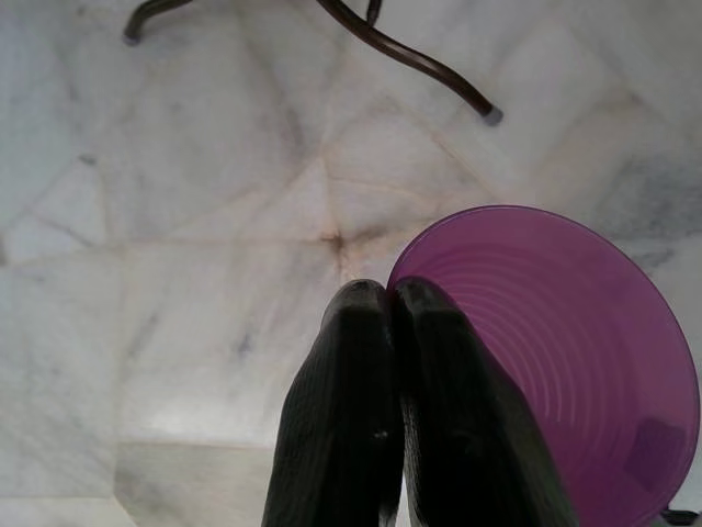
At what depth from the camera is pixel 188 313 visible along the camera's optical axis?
721mm

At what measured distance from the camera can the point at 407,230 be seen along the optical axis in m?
0.68

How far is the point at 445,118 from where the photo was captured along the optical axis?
2.282 feet

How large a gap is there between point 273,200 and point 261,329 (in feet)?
0.68

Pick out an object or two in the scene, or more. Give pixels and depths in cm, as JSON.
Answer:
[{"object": "purple cup", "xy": [570, 350], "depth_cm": 13.0}, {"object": "floor", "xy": [197, 221], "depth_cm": 74.3}]

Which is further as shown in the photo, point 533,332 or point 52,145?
point 52,145

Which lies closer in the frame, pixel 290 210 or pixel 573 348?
pixel 573 348

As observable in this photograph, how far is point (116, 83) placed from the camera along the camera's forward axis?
0.81 metres

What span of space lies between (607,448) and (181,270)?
2.336 ft

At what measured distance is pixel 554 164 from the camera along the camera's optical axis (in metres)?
0.67

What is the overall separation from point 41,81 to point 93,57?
0.360ft

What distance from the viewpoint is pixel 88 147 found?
2.633 feet

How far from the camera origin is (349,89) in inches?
28.71

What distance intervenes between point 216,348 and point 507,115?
1.909 feet

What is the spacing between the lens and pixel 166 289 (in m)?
0.73

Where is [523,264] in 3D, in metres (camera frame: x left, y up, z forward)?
(-0.051, 0.000, 0.134)

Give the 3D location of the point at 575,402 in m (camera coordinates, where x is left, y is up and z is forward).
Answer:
(-0.063, -0.039, 0.127)
